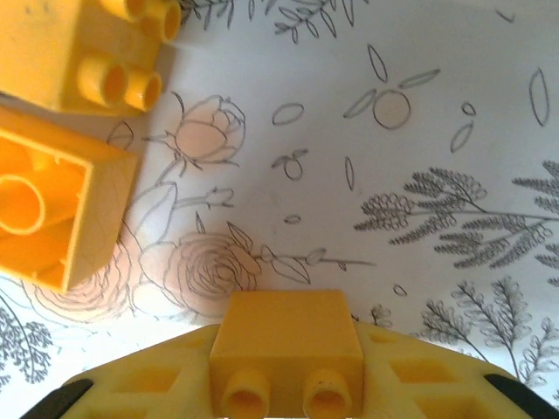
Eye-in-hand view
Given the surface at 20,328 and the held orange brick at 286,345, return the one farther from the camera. The surface at 20,328.
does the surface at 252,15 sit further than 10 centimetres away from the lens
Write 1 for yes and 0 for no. 0
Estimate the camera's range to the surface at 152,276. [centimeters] Approx. 9.9 centimetres.
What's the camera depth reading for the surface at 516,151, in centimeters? Approx. 8.4 centimetres.
